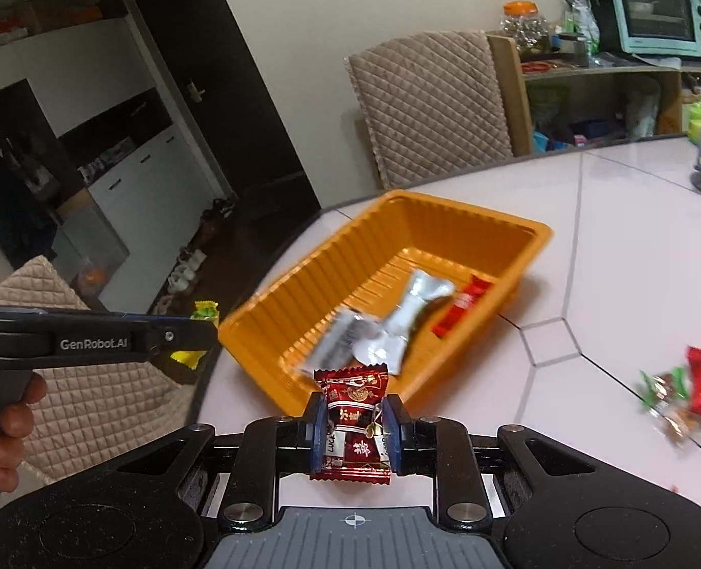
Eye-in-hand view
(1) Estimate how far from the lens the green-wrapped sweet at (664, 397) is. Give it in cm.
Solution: It's 20.2 centimeters away.
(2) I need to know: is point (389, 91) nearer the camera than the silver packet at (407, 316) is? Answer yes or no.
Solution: No
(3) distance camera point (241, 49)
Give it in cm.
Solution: Close to 233.0 centimeters.
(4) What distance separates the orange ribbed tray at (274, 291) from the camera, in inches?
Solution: The orange ribbed tray at (274, 291) sits about 15.2 inches away.
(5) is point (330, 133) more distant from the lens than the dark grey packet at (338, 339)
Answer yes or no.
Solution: Yes
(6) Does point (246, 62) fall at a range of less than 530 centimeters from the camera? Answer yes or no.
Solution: Yes
